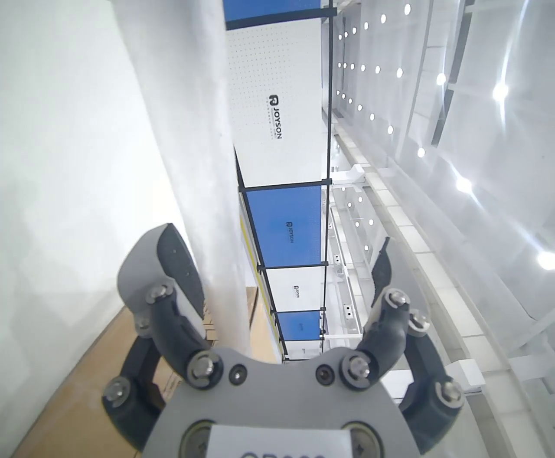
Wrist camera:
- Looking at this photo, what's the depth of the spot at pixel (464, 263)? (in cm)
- 575.9 centimeters
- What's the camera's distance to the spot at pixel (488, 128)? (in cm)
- 496.6 centimeters
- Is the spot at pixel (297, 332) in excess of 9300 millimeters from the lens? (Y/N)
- N
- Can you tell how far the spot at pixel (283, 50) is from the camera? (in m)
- 1.618 meters
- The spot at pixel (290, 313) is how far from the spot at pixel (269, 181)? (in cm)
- 287.4 centimeters
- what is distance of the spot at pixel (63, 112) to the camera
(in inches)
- 7.2 inches
